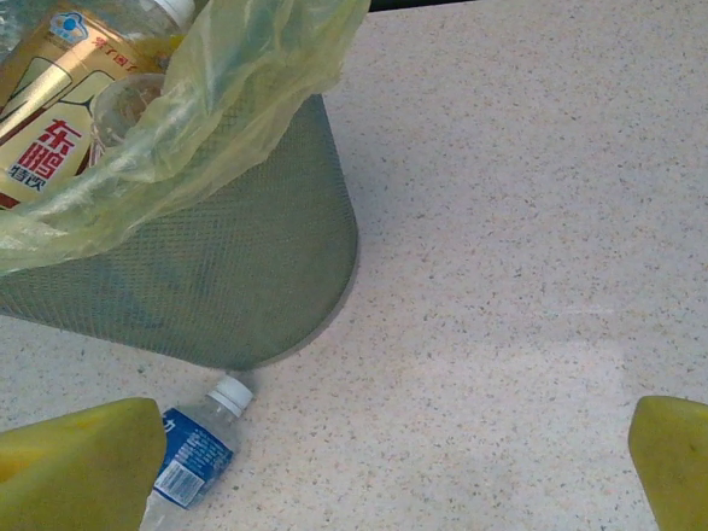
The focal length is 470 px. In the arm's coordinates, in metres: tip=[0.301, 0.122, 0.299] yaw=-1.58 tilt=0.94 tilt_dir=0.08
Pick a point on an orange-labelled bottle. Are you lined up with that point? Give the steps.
Orange-labelled bottle: at (60, 121)
Where the gripper would land if lowered vertically: (445, 469)
Gap right in the image ≈ -0.156 m
Gap up in the image ≈ 0.137 m
Image right, in the arm's axes = (cos(yaw), sin(yaw)) = (cos(-1.58), sin(-1.58)) = (-0.009, -1.000)
Image up, in the arm's axes = (-sin(yaw), cos(yaw)) = (1.000, -0.009)
Move = gap right × image right + gap up × image up = -0.156 × (-0.009, -1.000) + 0.137 × (1.000, -0.009) = (0.138, 0.155) m
Goal = tip + move = (0.301, 0.122) + (0.138, 0.155) = (0.439, 0.277) m
Length of the move = √(0.138² + 0.155²) = 0.208 m
Lined up (within 0.02 m)? 0.208 ≥ 0.02, so no
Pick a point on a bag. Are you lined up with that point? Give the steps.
Bag: at (241, 60)
Where the gripper would land if lowered vertically: (445, 469)
Gap right in the image ≈ -0.045 m
Gap up in the image ≈ 0.104 m
Image right, in the arm's axes = (cos(yaw), sin(yaw)) = (cos(-1.58), sin(-1.58)) = (-0.009, -1.000)
Image up, in the arm's axes = (-sin(yaw), cos(yaw)) = (1.000, -0.009)
Move = gap right × image right + gap up × image up = -0.045 × (-0.009, -1.000) + 0.104 × (1.000, -0.009) = (0.104, 0.044) m
Goal = tip + move = (0.301, 0.122) + (0.104, 0.044) = (0.405, 0.166) m
Length of the move = √(0.104² + 0.044²) = 0.113 m
Lined up (within 0.02 m)? 0.113 ≥ 0.02, so no
